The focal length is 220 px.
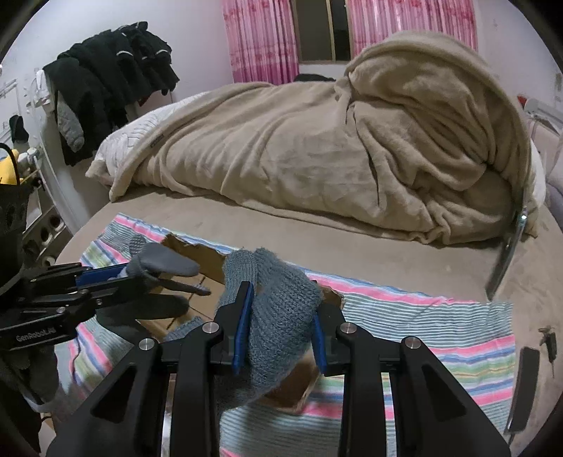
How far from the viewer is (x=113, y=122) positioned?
1035mm

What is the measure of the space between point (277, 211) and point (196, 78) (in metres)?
2.410

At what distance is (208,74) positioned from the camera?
2022 mm

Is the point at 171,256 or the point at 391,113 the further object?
the point at 391,113

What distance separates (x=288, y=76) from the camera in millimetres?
2140

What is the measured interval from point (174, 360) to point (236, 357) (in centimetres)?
2.4

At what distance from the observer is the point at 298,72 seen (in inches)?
82.87

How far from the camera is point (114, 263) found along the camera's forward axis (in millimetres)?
359

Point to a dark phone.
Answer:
[523,383]

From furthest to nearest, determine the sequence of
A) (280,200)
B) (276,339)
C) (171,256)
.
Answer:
(280,200) → (171,256) → (276,339)

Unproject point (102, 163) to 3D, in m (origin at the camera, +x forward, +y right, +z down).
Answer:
(0.529, -0.594, -0.225)

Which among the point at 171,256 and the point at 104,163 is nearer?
the point at 171,256

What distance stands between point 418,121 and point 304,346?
38.1 cm

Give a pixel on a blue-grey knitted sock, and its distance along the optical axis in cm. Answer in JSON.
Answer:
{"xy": [285, 316], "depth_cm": 9.7}

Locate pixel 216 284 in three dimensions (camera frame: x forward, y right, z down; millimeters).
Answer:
(292, -88, 77)

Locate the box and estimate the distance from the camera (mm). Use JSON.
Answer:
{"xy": [208, 258], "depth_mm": 268}

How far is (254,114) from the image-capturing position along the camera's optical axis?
19.45 inches

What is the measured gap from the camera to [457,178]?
0.903ft

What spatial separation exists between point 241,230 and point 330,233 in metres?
0.171

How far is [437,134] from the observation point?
266mm
